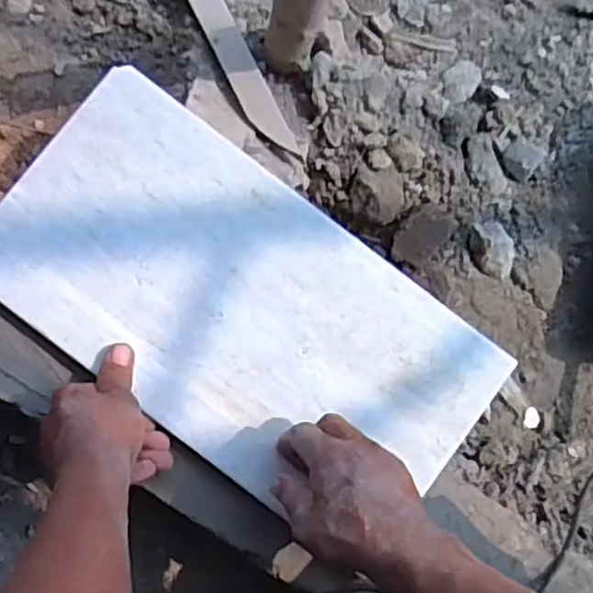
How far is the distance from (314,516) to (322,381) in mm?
139

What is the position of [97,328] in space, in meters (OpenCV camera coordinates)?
(-0.152, 0.025, 0.517)

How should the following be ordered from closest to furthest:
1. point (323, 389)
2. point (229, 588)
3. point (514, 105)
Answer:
point (323, 389) → point (229, 588) → point (514, 105)

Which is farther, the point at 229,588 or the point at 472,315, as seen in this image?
the point at 472,315

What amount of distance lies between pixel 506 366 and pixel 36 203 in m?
0.393

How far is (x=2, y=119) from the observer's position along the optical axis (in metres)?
0.666

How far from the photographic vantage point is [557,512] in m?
0.653

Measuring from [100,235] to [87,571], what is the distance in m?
0.290

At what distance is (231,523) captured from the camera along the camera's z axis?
51.6 cm

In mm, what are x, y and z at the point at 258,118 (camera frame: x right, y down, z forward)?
(-36, -158, 652)

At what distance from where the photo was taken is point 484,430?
66.8 cm

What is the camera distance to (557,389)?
69.6 centimetres

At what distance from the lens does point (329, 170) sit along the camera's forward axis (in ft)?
2.200

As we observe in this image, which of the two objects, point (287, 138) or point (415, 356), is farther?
point (287, 138)

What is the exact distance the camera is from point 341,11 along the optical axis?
0.727 m

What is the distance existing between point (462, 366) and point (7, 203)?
379 millimetres

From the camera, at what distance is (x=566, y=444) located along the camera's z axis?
689mm

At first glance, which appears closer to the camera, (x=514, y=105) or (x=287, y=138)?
(x=287, y=138)

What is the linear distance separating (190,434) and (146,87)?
27.6 centimetres

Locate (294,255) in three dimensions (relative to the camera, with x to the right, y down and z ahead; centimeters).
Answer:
(-0.3, -3.0, 55.4)

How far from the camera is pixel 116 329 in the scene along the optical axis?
1.701 feet

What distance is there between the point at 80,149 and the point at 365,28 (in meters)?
0.331

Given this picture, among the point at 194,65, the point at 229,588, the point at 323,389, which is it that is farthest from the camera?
the point at 194,65
